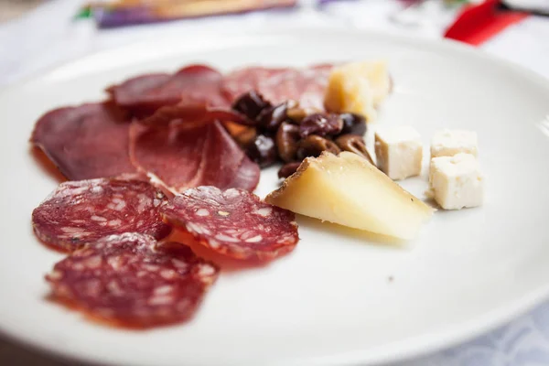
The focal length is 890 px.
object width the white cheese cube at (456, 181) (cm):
2
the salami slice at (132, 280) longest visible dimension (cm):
5
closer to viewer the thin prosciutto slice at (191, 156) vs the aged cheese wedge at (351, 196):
aged cheese wedge
